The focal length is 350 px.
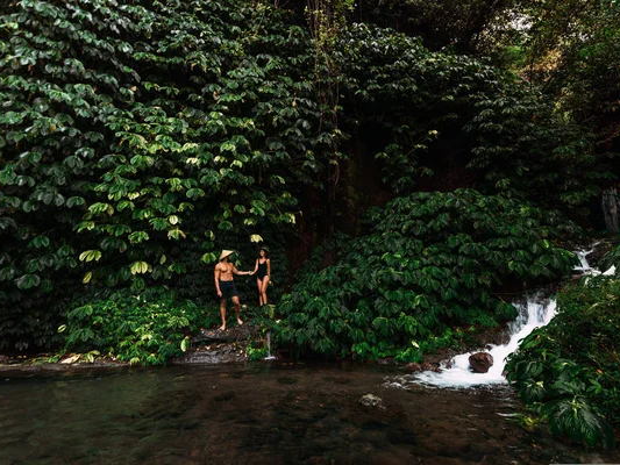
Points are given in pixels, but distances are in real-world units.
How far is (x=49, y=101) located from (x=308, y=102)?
5521 millimetres

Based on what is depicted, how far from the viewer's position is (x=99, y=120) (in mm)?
7207

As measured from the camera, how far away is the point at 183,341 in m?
6.54

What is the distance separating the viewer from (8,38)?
6.90m

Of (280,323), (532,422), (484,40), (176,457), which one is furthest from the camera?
(484,40)

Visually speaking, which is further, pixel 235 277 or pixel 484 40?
pixel 484 40

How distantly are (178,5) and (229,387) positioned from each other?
9.05m

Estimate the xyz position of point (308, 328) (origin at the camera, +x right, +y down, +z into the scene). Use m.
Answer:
(-0.03, 1.71, 6.26)

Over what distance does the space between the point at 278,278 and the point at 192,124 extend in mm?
4273

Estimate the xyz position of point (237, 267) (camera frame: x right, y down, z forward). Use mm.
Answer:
(-1721, 842, 8284)

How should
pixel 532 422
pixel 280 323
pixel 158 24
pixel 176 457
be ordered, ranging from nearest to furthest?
pixel 176 457 < pixel 532 422 < pixel 280 323 < pixel 158 24

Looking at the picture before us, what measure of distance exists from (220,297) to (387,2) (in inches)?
468

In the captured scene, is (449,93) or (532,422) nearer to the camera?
(532,422)

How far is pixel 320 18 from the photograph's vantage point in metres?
9.24

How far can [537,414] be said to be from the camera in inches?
144

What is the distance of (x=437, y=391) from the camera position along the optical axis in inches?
181

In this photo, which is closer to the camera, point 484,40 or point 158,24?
point 158,24

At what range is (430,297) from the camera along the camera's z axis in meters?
6.73

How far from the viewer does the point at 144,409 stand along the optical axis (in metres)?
3.97

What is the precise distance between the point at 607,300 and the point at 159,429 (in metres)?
4.82

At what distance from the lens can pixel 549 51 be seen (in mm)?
11053

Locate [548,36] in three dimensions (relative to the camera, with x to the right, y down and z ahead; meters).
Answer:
(7.02, -5.78, 10.49)

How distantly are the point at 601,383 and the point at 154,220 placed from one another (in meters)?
7.22
